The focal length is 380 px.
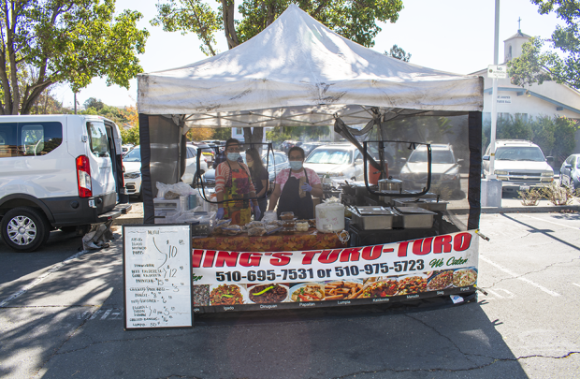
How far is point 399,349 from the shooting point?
11.4 ft

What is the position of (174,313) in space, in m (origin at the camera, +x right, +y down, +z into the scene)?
(-1.06, 1.14, 3.47)

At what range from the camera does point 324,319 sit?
12.5 ft

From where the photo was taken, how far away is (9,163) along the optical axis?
6.45 m

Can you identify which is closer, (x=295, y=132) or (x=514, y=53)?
(x=295, y=132)

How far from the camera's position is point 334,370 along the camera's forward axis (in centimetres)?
313

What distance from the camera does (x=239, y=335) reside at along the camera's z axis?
148 inches

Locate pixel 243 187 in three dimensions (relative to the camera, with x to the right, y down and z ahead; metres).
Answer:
(-0.64, -0.03, 5.27)

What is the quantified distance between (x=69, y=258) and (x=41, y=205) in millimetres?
1053

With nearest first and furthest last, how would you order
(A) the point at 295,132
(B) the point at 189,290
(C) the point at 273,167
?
(B) the point at 189,290, (C) the point at 273,167, (A) the point at 295,132

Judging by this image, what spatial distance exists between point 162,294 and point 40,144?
466cm

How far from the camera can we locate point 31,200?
6480 millimetres

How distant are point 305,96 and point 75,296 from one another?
12.5 ft

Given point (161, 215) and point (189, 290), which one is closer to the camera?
point (189, 290)

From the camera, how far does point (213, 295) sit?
375 cm

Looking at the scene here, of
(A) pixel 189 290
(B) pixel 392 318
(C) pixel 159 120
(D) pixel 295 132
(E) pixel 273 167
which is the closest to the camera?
(A) pixel 189 290

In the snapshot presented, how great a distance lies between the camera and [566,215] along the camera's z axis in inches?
386

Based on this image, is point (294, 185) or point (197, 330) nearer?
point (197, 330)

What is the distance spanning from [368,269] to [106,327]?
2.78 metres

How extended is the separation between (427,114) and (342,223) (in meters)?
2.31

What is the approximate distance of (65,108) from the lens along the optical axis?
33000mm

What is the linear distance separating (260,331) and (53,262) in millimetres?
4217

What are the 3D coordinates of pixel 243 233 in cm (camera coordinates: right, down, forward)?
(-50, 48, 412)
